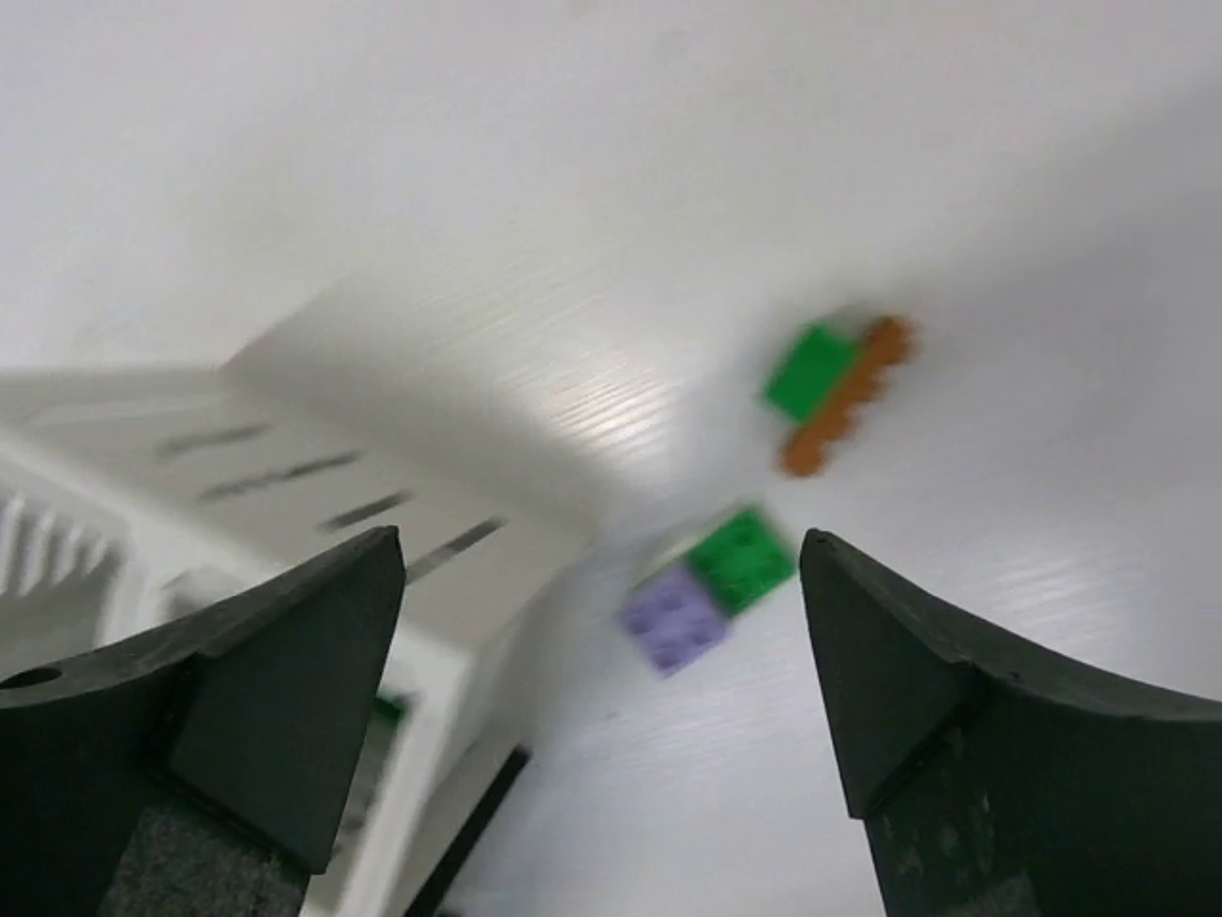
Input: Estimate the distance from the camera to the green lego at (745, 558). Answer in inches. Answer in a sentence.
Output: It's about 11.2 inches away.
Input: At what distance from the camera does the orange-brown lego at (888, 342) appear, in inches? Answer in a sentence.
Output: The camera is 9.8 inches from the orange-brown lego at (888, 342).
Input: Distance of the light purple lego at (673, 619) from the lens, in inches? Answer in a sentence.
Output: I'd estimate 10.8 inches.
